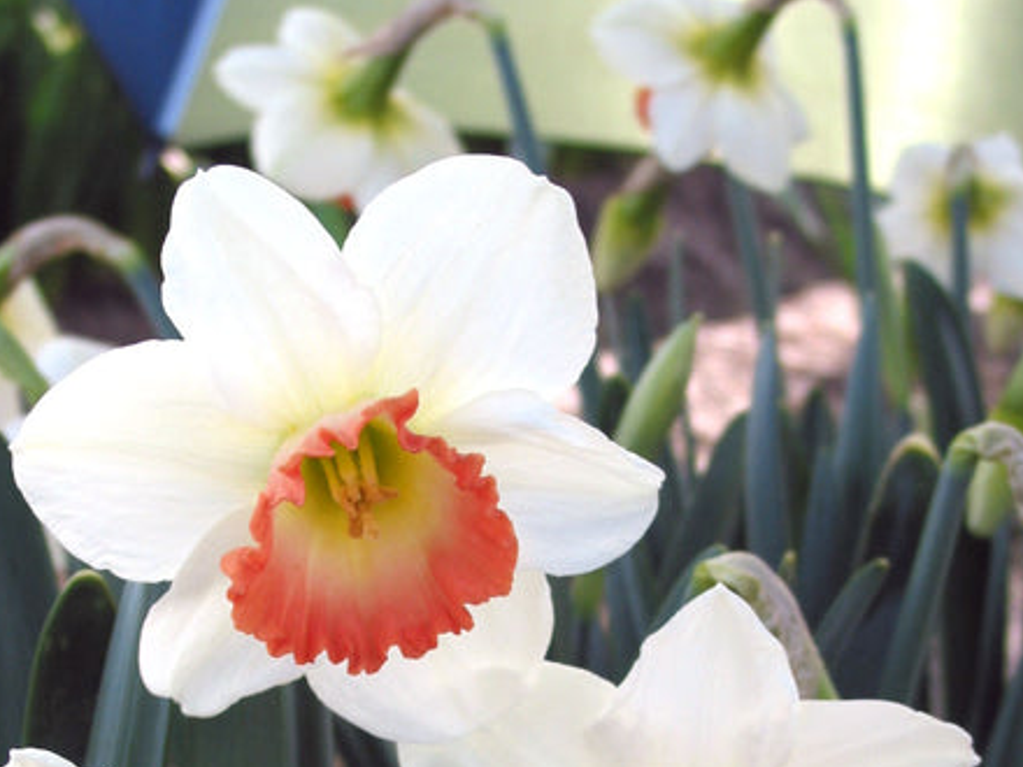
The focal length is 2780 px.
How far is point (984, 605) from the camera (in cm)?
58.7
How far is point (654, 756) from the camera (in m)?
0.375
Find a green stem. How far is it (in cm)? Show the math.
Pixel: (859, 163)
Opposite edges: (849, 17), (866, 298)
Apparent size = √((866 - 849)² + (298 - 17)²) = 282 px
True size ≈ 7.0 cm
Depth = focal length · true size / apparent size = 2780 · 7.0 / 282 = 69.0 cm
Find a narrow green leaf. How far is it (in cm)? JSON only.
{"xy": [3, 586], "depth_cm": 46.8}
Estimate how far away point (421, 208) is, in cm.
35.6
